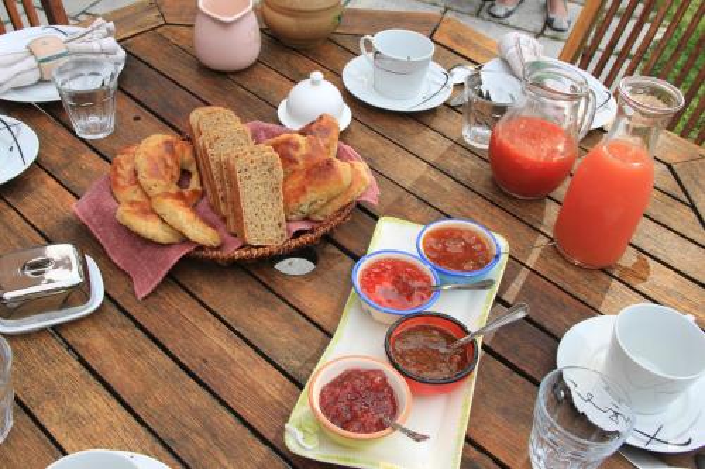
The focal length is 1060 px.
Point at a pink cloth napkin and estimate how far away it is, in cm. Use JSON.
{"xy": [167, 257], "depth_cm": 115.4}
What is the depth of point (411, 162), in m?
1.37
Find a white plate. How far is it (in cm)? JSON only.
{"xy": [592, 83], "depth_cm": 149.3}
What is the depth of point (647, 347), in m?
1.06
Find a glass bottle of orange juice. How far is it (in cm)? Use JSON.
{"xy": [616, 176], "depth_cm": 116.3}
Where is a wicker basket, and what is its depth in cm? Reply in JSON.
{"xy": [281, 248], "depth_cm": 117.6}
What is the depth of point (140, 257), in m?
1.17
